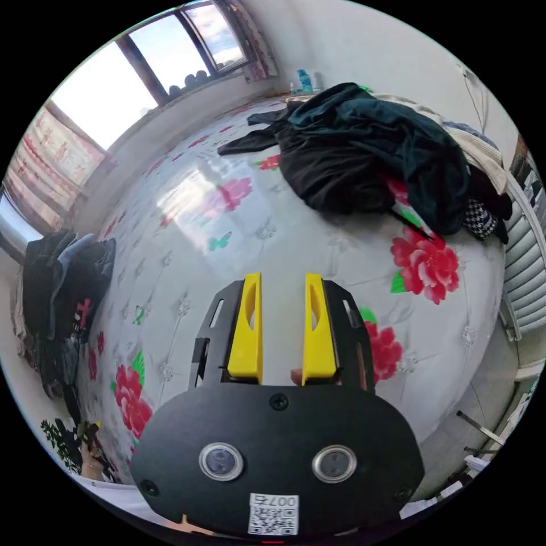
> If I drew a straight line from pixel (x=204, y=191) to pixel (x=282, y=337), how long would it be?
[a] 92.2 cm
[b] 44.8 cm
b
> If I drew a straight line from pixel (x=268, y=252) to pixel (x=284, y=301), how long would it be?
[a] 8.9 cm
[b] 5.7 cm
a
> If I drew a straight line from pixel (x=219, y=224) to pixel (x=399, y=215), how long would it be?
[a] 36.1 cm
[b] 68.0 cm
a
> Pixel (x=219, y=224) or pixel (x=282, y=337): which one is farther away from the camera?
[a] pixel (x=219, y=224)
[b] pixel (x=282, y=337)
a
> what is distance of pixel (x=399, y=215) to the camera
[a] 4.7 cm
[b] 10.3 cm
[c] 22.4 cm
c
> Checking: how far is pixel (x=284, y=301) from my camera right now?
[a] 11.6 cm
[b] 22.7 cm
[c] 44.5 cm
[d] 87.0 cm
b
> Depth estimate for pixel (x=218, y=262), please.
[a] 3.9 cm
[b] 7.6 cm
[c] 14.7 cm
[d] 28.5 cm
d
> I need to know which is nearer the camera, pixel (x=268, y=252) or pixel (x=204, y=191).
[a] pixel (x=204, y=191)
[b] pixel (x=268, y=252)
b
